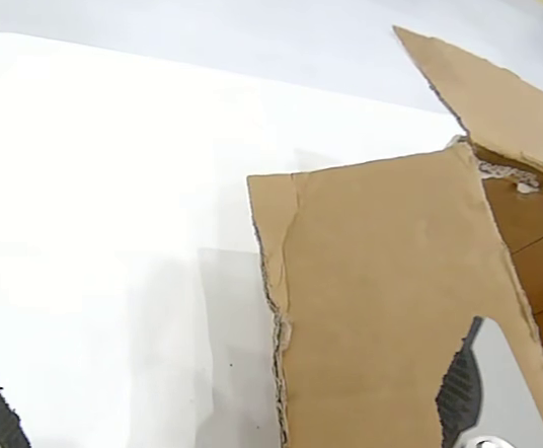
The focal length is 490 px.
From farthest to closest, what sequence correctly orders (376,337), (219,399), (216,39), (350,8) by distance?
(350,8) > (216,39) > (219,399) > (376,337)

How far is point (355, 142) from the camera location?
0.534m

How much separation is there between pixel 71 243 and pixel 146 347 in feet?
0.261

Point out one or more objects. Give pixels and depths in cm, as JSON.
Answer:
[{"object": "box", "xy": [393, 296], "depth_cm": 24.0}]

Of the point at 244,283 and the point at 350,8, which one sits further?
the point at 350,8

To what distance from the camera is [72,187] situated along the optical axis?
314 millimetres

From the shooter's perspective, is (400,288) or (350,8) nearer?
(400,288)

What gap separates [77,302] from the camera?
273mm

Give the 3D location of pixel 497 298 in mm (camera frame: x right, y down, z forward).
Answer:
(105, 35, 231)

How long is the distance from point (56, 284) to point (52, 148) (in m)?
0.100

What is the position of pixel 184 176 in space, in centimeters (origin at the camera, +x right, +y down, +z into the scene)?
(-6.6, -3.5, 37.4)

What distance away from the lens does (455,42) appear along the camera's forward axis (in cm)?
285.7

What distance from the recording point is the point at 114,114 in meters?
0.369

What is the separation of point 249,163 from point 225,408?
8.33 inches

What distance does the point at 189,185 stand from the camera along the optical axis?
371 mm

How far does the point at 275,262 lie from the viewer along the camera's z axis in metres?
0.260

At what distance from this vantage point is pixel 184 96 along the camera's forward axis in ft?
1.386

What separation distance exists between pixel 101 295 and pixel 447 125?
53.4 cm
